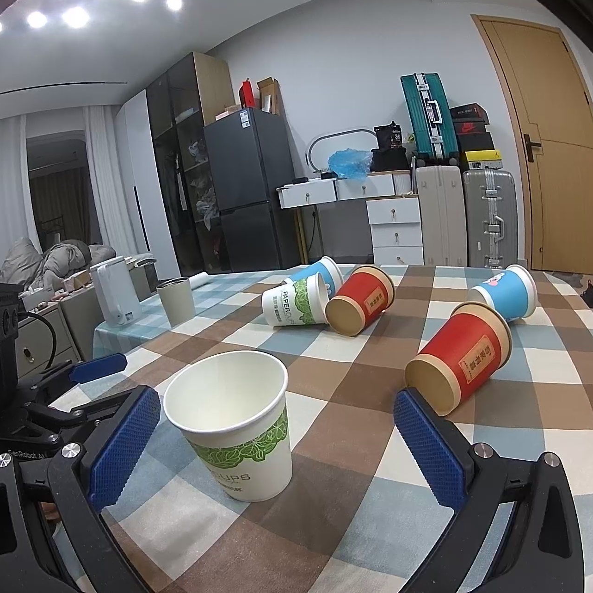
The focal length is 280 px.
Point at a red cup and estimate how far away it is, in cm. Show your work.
Pixel: (365, 295)
Edges: (341, 286), (378, 316)
Span in pixels = √((378 − 341)² + (316 − 286)²) = 48 px
Real span ≈ 5.9 cm
Depth = focal length × real span / span in pixels = 280 × 5.9 / 48 = 34.4 cm
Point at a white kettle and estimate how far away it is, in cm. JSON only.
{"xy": [110, 276], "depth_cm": 82.2}
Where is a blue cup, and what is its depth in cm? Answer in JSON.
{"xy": [509, 293], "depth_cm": 24.4}
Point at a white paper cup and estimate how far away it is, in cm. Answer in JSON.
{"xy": [226, 401], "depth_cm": 16.9}
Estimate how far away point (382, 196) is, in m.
1.634
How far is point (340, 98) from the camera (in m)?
1.853
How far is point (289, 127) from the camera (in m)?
2.202
